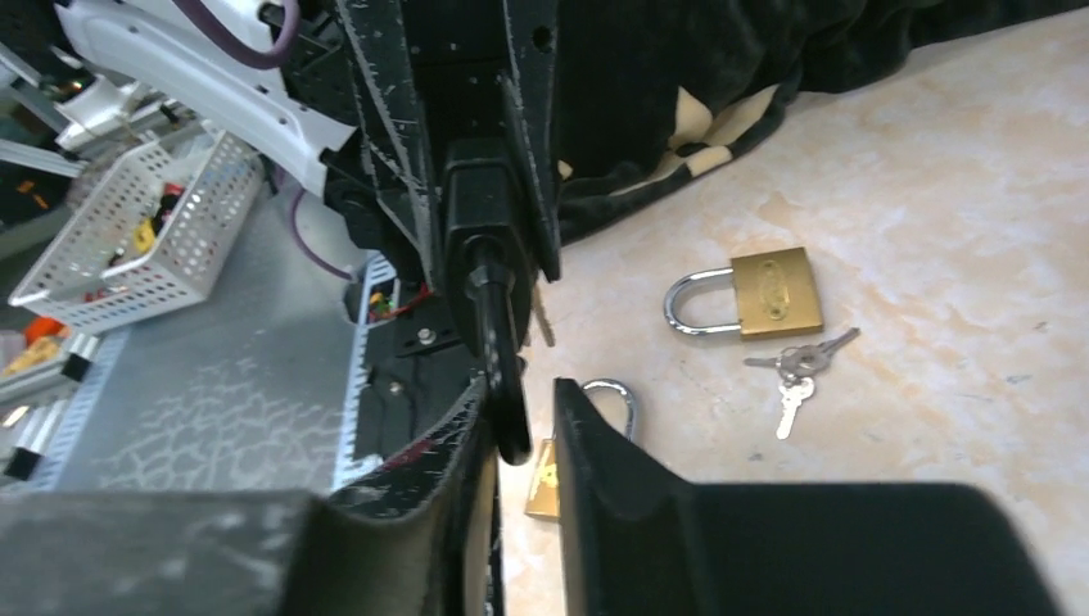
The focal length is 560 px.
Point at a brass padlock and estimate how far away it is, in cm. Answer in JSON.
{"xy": [773, 281], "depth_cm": 37.5}
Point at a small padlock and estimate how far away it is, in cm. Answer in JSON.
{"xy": [542, 503], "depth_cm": 34.5}
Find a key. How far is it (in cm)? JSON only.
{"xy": [795, 392], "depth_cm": 34.0}
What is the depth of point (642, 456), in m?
0.093
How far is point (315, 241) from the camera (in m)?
0.633
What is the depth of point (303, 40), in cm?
29.5
